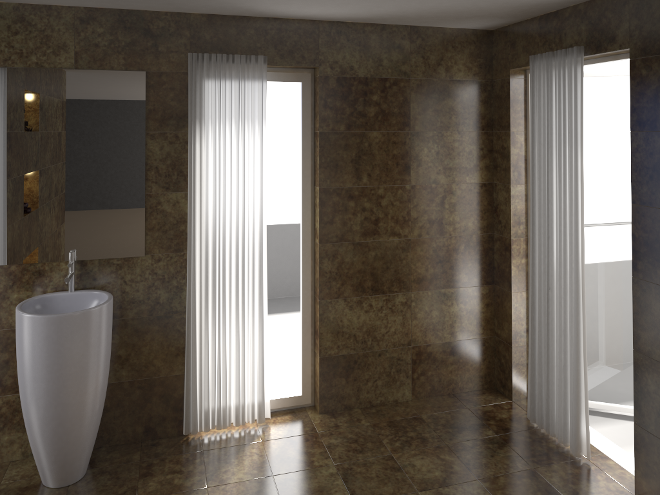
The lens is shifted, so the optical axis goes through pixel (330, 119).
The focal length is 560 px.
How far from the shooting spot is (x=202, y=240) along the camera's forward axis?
3.32 meters

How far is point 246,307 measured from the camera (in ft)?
11.1

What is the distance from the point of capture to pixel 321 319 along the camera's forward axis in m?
3.53

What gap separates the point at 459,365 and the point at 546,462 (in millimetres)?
864

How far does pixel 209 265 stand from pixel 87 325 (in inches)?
29.9

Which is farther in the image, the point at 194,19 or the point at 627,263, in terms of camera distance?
the point at 627,263

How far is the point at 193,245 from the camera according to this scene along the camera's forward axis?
3271mm

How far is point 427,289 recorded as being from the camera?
374 cm

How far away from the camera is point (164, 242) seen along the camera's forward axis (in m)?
3.27

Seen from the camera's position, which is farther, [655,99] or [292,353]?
[292,353]

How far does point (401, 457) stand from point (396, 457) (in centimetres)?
3

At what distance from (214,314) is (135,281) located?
50cm

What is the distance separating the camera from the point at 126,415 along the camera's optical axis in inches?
126

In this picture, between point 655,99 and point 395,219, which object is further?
point 395,219

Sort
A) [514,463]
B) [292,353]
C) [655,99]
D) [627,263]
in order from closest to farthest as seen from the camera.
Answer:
[655,99] → [514,463] → [627,263] → [292,353]

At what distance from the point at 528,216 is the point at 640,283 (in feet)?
3.50

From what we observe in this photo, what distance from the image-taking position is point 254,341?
3370 millimetres

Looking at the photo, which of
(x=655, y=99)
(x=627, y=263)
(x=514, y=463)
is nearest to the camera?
(x=655, y=99)

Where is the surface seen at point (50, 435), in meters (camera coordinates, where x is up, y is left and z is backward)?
(-1.54, 1.37, -2.72)

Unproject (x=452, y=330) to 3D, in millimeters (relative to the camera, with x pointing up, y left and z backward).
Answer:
(-1436, -836, -3793)

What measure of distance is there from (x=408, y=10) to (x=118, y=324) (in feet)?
8.11

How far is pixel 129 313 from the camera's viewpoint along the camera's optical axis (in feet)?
10.5

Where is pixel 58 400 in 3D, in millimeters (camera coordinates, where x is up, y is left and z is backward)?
(-1367, 1317, -2708)
